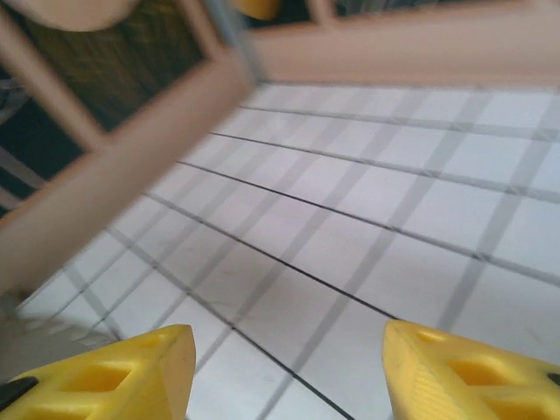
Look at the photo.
Measured from the camera, point (183,73) is 782 millimeters away.
Between point (113,245) and point (326,339), the one lying at greater depth is point (113,245).
The real-world distance between point (183,73) and point (479,17) is approximately 585 millimeters.
